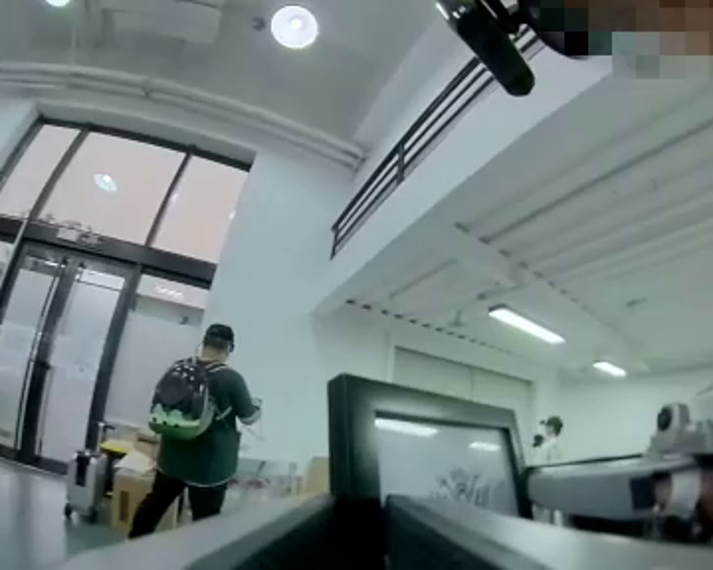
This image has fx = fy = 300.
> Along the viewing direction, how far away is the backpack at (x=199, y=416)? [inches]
Roughly 53.4 in.
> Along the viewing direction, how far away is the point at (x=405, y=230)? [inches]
Roughly 75.0 in.
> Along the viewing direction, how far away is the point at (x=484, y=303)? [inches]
Roughly 126.6 in.
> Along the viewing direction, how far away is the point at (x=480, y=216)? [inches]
Roughly 80.0 in.
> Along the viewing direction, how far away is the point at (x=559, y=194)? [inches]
Roughly 66.7 in.
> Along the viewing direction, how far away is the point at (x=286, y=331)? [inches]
Roughly 131.4 in.
